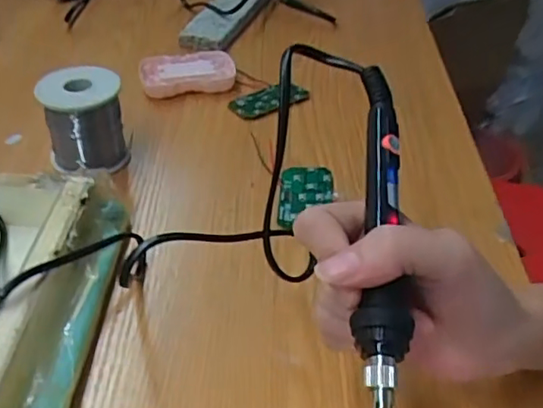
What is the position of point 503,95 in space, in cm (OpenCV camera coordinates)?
(53.5, -25.0, 144.1)

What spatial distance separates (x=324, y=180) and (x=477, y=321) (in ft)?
0.694

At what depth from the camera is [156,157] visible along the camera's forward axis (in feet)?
1.529

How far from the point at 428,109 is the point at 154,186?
0.284 meters

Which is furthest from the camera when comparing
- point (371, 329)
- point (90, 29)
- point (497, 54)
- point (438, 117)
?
point (497, 54)

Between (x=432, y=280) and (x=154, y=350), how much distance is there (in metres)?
0.163

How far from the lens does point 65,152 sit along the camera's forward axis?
0.425m

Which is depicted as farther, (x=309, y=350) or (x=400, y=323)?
(x=309, y=350)

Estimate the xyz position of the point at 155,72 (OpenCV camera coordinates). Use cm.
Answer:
(-11.1, -12.5, 54.5)

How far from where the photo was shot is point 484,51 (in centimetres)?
124.4

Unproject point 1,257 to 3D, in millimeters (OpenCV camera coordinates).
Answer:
(-172, 34, 344)

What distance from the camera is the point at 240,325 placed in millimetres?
333

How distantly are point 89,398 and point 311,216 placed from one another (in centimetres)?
15.5

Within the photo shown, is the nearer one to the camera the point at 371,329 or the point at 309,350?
the point at 371,329

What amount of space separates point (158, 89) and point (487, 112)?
1125 millimetres

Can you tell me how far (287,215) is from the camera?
0.409m

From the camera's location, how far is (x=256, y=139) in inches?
19.27

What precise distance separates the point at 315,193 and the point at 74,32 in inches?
15.11

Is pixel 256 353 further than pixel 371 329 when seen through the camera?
Yes

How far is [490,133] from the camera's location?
1.510 meters

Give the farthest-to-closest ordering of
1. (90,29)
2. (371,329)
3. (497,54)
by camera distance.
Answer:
(497,54) → (90,29) → (371,329)

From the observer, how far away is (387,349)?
21.3cm

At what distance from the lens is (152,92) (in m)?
0.531
